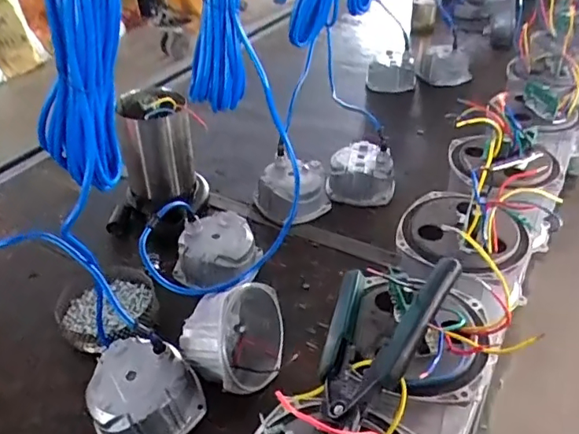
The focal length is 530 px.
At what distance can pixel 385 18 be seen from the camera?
1.519 metres

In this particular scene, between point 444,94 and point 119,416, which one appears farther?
point 444,94

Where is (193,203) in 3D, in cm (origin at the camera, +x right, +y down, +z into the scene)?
(-18.5, -2.7, 102.2)

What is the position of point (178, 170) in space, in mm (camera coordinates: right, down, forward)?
(-209, -88, 990)

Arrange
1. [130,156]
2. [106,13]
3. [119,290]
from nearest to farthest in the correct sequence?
[106,13] → [119,290] → [130,156]

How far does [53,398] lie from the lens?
0.699m

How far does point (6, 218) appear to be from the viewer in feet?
3.456

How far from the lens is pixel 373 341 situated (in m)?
0.455

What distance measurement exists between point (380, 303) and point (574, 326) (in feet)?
4.648

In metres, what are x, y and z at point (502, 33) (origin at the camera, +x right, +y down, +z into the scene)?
(0.710, -0.613, 1.764)

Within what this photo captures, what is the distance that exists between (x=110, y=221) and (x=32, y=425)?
0.389 m

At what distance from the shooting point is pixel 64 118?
521 millimetres

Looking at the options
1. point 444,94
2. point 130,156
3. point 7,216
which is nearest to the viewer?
point 130,156

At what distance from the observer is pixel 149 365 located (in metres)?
0.632

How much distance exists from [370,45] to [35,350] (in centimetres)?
140.9

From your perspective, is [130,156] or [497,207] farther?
[130,156]

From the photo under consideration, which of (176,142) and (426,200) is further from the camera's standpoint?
(176,142)

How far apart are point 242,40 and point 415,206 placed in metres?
0.299

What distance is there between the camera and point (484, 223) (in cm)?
54.9

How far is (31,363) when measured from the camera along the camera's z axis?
2.457 feet

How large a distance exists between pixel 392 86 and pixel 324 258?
715mm

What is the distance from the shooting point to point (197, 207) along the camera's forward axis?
1.032 meters

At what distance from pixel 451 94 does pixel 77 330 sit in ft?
3.923
